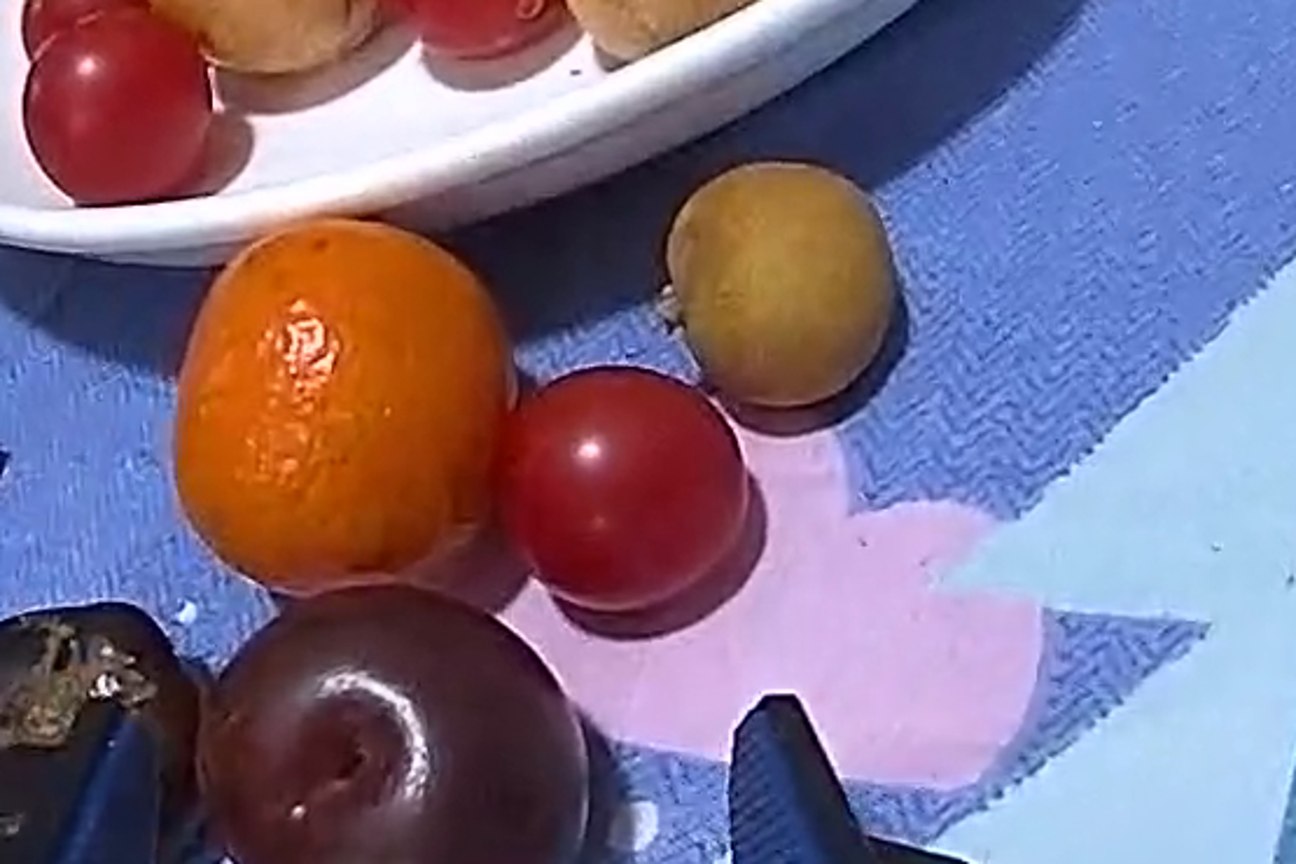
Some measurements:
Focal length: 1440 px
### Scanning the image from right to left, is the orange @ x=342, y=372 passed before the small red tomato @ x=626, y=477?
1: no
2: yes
1

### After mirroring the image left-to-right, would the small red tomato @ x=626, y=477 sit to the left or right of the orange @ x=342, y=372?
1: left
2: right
1

